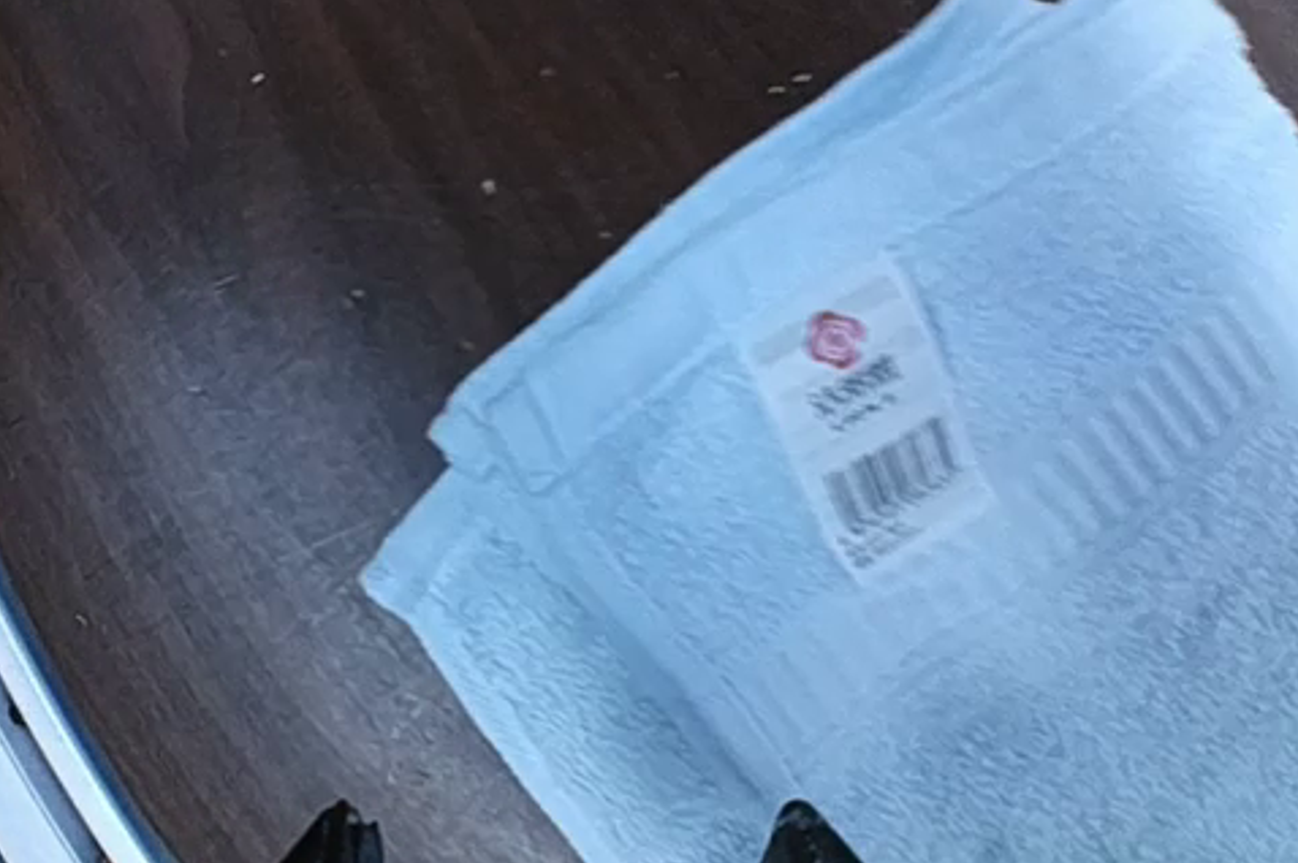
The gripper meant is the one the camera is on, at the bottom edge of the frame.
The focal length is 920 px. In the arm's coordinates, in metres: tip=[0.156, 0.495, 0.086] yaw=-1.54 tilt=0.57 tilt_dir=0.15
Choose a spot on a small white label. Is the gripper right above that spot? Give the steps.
Small white label: pixel (845, 365)
Spot straight below the gripper: (597, 720)
Offset right in the image ≈ 0.043 m
Offset up in the image ≈ 0.061 m
Image right, in the arm's axes = (cos(yaw), sin(yaw)) = (cos(-1.54), sin(-1.54)) = (0.031, -1.000)
Image up, in the arm's axes = (-sin(yaw), cos(yaw)) = (1.000, 0.031)
Move = offset right · image right + offset up · image up = 0.043 · (0.031, -1.000) + 0.061 · (1.000, 0.031) = (0.062, -0.041) m
Target = tip + move = (0.156, 0.495) + (0.062, -0.041) = (0.218, 0.454) m
Distance to move = √(0.062² + (-0.041)²) = 0.074 m
Lined up (within 0.02 m)? 0.074 ≥ 0.02, so no
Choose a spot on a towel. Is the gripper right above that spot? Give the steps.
Towel: pixel (949, 500)
Spot straight below the gripper: (597, 720)
Offset right in the image ≈ 0.060 m
Offset up in the image ≈ 0.037 m
Image right, in the arm's axes = (cos(yaw), sin(yaw)) = (cos(-1.54), sin(-1.54)) = (0.031, -1.000)
Image up, in the arm's axes = (-sin(yaw), cos(yaw)) = (1.000, 0.031)
Move = offset right · image right + offset up · image up = 0.060 · (0.031, -1.000) + 0.037 · (1.000, 0.031) = (0.039, -0.059) m
Target = tip + move = (0.156, 0.495) + (0.039, -0.059) = (0.195, 0.436) m
Distance to move = √(0.039² + (-0.059)²) = 0.071 m
Lined up (within 0.02 m)? 0.071 ≥ 0.02, so no
